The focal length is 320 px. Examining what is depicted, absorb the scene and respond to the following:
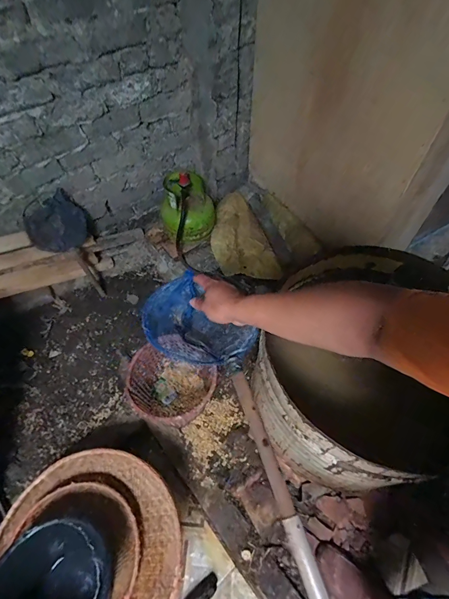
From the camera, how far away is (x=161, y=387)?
49.58 inches

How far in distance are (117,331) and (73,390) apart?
298mm

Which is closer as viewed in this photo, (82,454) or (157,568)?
(157,568)

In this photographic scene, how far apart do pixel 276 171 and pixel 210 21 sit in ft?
2.414

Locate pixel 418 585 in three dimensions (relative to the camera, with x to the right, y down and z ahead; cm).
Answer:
(60.8, 89.5, 101.2)

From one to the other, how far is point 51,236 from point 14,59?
63.4 cm

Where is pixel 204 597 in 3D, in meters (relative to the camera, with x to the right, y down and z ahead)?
(-0.064, 0.978, 1.060)

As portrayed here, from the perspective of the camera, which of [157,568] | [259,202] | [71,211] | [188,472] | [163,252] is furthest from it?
[259,202]

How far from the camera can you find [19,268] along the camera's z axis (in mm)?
1397

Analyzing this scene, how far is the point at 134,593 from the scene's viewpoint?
875mm

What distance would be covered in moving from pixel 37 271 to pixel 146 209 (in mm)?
585

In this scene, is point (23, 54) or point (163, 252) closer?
point (23, 54)

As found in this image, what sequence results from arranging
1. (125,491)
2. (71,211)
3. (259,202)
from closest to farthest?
(125,491) → (71,211) → (259,202)

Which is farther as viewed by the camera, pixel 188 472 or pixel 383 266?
pixel 188 472

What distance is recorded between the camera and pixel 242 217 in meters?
1.772

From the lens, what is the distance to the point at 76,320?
1.513 meters

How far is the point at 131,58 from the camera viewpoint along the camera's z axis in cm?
112.4

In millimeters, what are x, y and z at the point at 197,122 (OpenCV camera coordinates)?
(-123, -801, 1465)

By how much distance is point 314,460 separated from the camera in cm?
80.7

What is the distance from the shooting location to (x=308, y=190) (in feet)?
5.960

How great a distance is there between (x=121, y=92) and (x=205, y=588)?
5.770ft

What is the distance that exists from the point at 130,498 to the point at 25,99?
1.305 meters

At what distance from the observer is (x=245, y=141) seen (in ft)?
5.490
